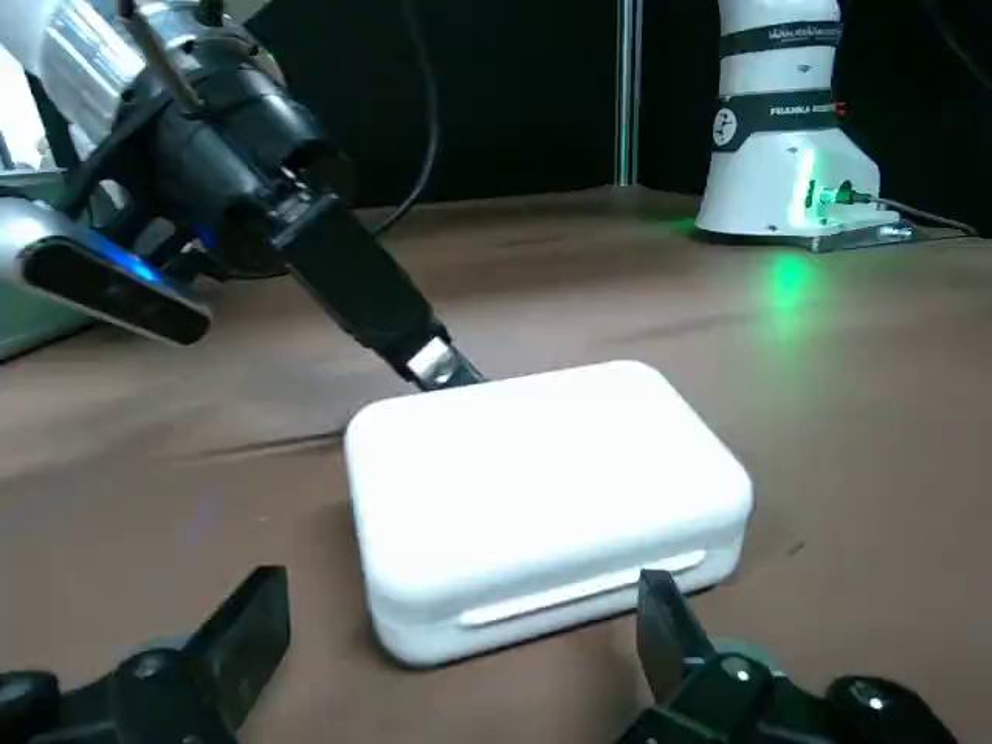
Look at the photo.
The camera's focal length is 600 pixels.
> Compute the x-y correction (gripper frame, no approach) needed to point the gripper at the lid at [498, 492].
0.3 inches right, then 0.8 inches up
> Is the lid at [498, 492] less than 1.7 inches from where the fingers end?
yes
